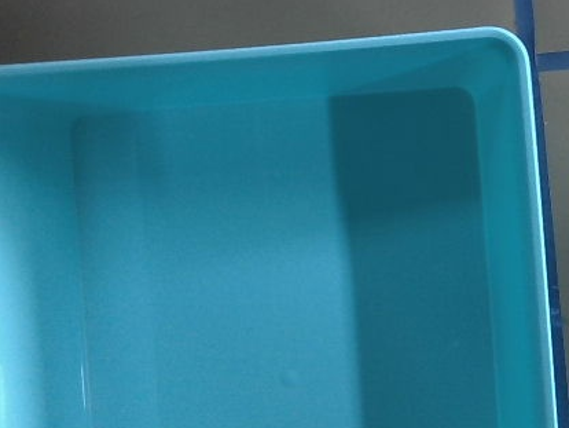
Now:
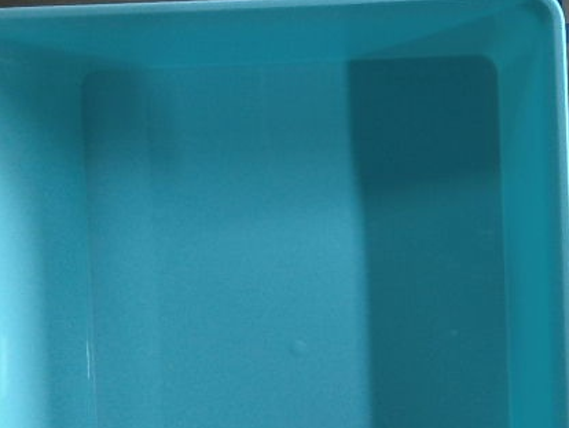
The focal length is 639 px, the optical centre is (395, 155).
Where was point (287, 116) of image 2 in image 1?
[273, 151]
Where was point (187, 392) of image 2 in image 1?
[183, 425]
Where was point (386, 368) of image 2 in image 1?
[377, 394]
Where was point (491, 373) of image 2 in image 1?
[479, 396]
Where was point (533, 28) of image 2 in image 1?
[502, 64]
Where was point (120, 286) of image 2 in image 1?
[114, 323]
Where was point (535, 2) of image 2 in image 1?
[500, 42]
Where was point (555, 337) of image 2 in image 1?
[533, 362]
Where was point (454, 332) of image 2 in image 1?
[441, 357]
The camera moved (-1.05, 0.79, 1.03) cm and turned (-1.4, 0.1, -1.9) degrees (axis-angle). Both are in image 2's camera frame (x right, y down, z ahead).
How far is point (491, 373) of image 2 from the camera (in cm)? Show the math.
Same point in image 1: (479, 396)
Lens distortion: small
Corrected for the turn = (479, 396) rotated by (1.4, -0.1, 1.9) degrees = (469, 381)
Disparity in x = 469 − 491 = -22 px
Pixels from centre = 469 − 395 = 74 px
Depth = (focal length × move right − pixels from centre × move ahead) / disparity = (639 × (-1.05) − 74 × 1.03) / (-22) = (-670.95 − 76.22) / (-22) = -747.17 / (-22) = 34.0 cm
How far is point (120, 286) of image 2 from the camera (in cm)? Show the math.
Same point in image 1: (114, 323)
Lens distortion: small
Corrected for the turn = (114, 323) rotated by (1.4, -0.1, 1.9) degrees = (109, 297)
Disparity in x = 109 − 120 = -11 px
Pixels from centre = 109 − 395 = -286 px
Depth = (focal length × move right − pixels from centre × move ahead) / disparity = (639 × (-1.05) − (-286) × 1.03) / (-11) = (-670.95 − (-294.58)) / (-11) = -376.37 / (-11) = 34.2 cm
